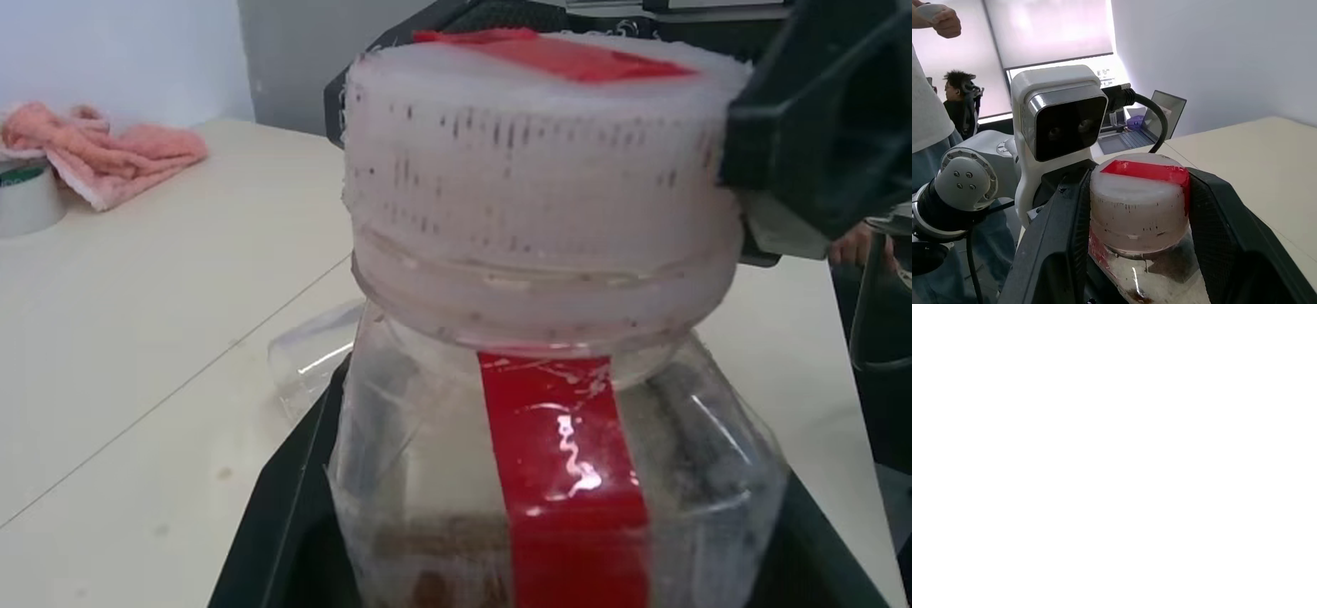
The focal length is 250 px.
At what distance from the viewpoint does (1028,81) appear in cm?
11.9

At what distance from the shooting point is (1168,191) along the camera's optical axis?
8.4 centimetres

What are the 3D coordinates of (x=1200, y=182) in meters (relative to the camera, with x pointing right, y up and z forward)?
(0.029, -0.009, 0.081)

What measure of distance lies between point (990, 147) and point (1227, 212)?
19.7 cm

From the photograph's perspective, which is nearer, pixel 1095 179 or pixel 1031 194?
pixel 1095 179

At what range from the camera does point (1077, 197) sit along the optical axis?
0.07 metres

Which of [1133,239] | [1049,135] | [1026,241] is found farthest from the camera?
[1049,135]

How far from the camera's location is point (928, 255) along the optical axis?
255 mm

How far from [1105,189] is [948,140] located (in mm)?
950

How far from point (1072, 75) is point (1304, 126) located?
2.564 feet

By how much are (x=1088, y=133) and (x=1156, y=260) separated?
0.239ft

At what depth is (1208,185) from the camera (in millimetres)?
77

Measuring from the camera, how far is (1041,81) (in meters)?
0.12

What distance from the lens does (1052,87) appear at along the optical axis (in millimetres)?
116

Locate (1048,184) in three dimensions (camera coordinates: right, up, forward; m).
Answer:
(-0.037, -0.019, 0.146)

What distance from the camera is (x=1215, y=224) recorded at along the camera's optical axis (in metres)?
0.07

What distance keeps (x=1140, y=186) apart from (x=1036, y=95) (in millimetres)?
69

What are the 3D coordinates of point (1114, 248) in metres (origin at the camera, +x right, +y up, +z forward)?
(0.001, -0.036, 0.094)

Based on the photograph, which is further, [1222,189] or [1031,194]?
[1031,194]

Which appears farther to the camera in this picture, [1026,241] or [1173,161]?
[1173,161]

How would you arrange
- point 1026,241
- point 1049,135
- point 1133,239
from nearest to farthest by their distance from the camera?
point 1026,241 < point 1133,239 < point 1049,135

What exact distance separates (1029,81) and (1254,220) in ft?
0.35

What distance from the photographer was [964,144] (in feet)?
0.70
